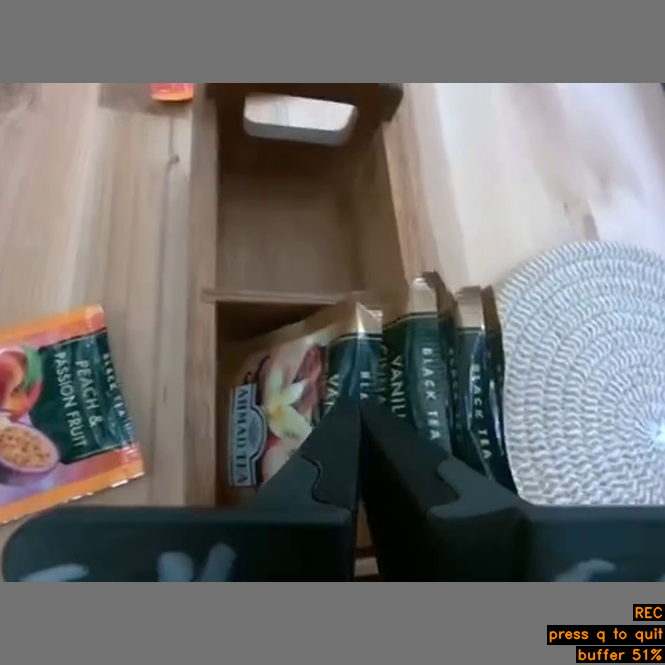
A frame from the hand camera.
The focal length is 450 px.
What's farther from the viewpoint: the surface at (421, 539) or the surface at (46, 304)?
The surface at (46, 304)
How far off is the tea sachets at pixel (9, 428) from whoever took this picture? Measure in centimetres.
14.2cm
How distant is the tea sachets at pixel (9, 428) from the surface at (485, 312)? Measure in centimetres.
15.3cm
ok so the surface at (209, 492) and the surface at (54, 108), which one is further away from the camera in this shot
The surface at (54, 108)
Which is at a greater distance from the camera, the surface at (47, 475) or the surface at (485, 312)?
The surface at (47, 475)
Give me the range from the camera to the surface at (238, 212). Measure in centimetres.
19.0cm
